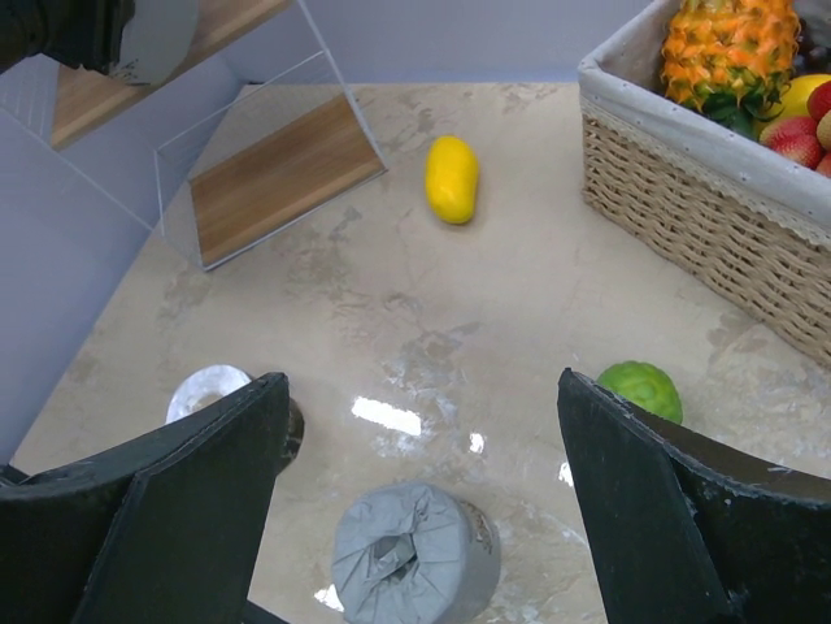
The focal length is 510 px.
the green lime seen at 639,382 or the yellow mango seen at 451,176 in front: The green lime
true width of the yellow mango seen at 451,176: 6.2 centimeters
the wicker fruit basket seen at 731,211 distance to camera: 39.8 centimeters
